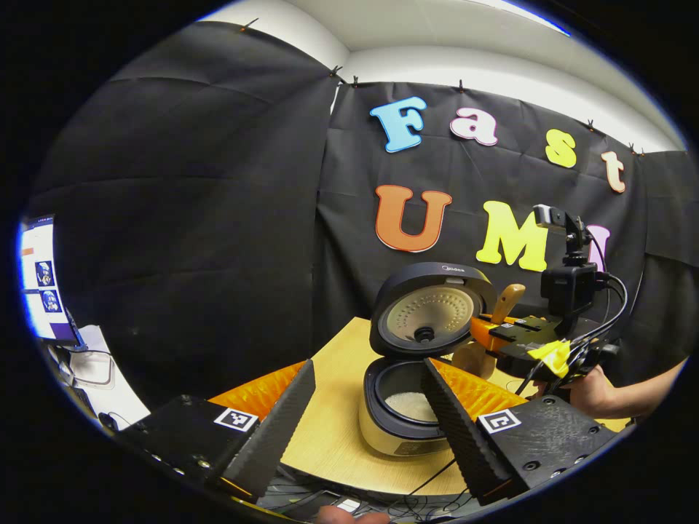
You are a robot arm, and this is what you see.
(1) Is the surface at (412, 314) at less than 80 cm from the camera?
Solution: Yes
